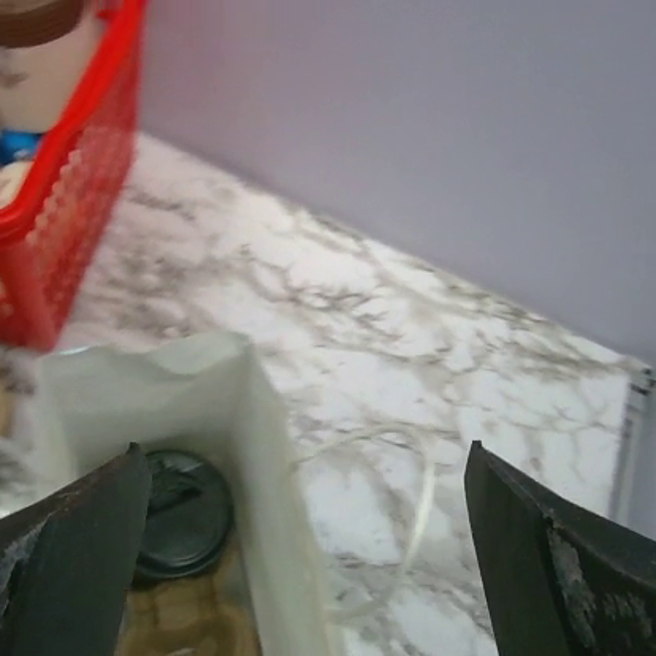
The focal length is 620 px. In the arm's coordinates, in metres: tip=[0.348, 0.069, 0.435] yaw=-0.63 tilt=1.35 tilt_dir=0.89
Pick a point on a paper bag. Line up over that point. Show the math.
Paper bag: at (197, 395)
Going straight down, the gripper lands at: (223, 628)
Offset right in the image ≈ -0.032 m
Offset up in the image ≈ 0.112 m
Image right, in the arm's axes = (cos(yaw), sin(yaw)) = (cos(-0.63), sin(-0.63)) = (0.808, -0.589)
Image up, in the arm's axes = (-sin(yaw), cos(yaw)) = (0.589, 0.808)
Move = offset right × image right + offset up × image up = -0.032 × (0.808, -0.589) + 0.112 × (0.589, 0.808) = (0.040, 0.109) m
Target = tip + move = (0.348, 0.069) + (0.040, 0.109) = (0.388, 0.178) m
Distance to move = √(0.040² + 0.109²) = 0.116 m
Lined up to begin with (within 0.02 m)? 0.116 ≥ 0.02, so no
